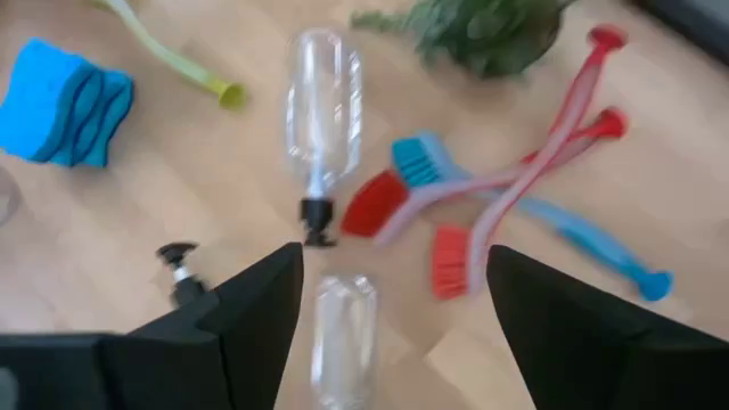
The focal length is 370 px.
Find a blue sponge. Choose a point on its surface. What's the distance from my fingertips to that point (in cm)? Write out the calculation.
Where the fingertips would meet: at (399, 267), depth: about 10.9 cm
Blue sponge: at (66, 106), depth: about 34.3 cm
Ahead = object depth - fingertip depth = 34.3 - 10.9 = 23.4 cm
Right of the fingertips: about -29.2 cm
Down from the fingertips: about -11.2 cm
Total distance = sqrt(ahead^2 + right^2 + down^2) = sqrt(23.4^2 + (-29.2)^2 + (-11.2)^2) = 39.1 cm
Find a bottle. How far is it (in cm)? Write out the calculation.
Position in the image: (325, 89)
Edges: (285, 136), (359, 139)
Size in the image = sqrt((359 - 285)^2 + (139 - 136)^2) = 74 px
Actual size: about 7.9 cm
Distance = focal length * actual size / size in the image = 370 * 7.9 / 74 = 39.5 cm
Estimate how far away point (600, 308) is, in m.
0.068
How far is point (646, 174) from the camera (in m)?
0.324
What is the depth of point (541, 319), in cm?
8.1
